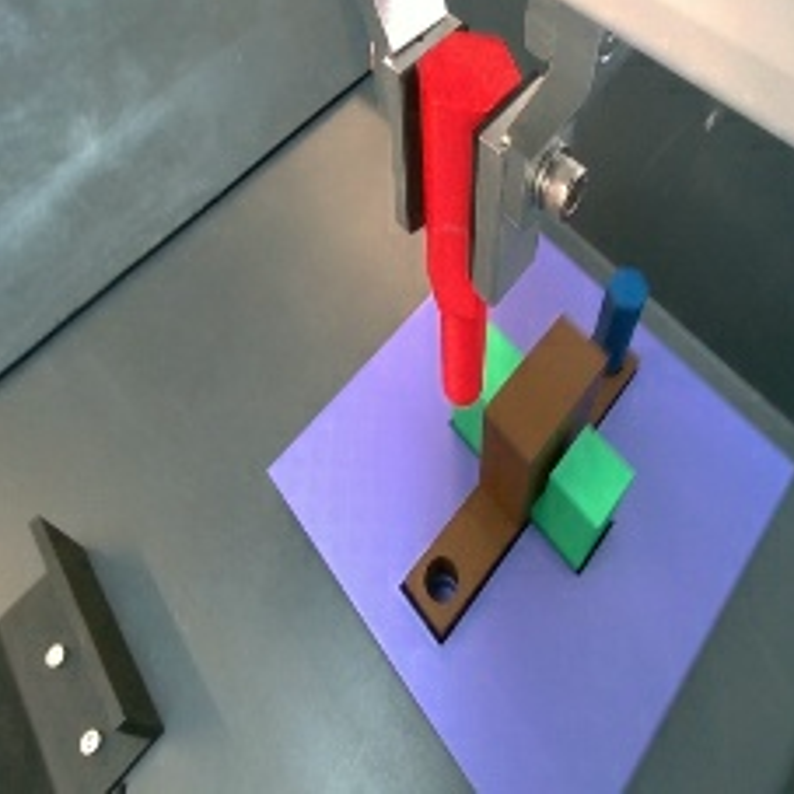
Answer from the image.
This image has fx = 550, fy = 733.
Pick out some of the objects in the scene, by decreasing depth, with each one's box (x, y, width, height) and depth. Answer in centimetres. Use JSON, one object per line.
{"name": "blue peg", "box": [595, 266, 56, 108], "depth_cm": 30.1}
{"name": "green block", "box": [451, 325, 70, 130], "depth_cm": 30.0}
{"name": "purple square board", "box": [269, 245, 525, 549], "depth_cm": 28.3}
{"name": "green block", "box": [532, 427, 101, 143], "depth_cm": 26.8}
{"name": "brown block", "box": [479, 318, 126, 203], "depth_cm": 26.1}

